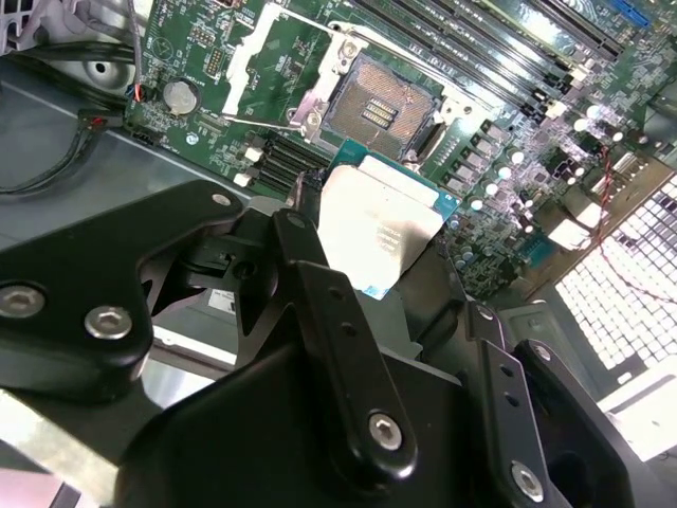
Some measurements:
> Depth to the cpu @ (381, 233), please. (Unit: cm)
The estimated depth of the cpu @ (381, 233) from the camera is 16.2 centimeters.
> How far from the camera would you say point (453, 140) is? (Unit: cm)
The distance between the lens and point (453, 140) is 27.2 centimeters.
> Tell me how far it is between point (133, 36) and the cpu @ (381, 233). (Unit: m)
The actual distance between point (133, 36) and the cpu @ (381, 233) is close to 0.185 meters.
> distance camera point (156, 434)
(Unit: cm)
Point (156, 434) lies at roughly 5.8 centimeters from the camera.
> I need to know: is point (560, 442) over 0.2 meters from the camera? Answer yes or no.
no
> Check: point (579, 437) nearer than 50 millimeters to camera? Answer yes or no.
no
